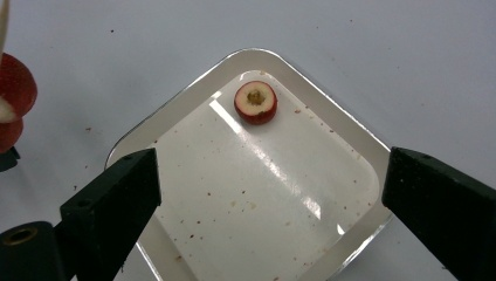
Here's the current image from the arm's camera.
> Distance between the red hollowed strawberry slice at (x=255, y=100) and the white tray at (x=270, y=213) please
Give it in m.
About 0.076m.
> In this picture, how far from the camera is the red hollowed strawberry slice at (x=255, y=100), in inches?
About 6.8in.
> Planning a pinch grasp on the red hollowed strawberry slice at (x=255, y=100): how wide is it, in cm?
About 2.7cm.
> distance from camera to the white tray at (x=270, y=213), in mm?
About 162mm.
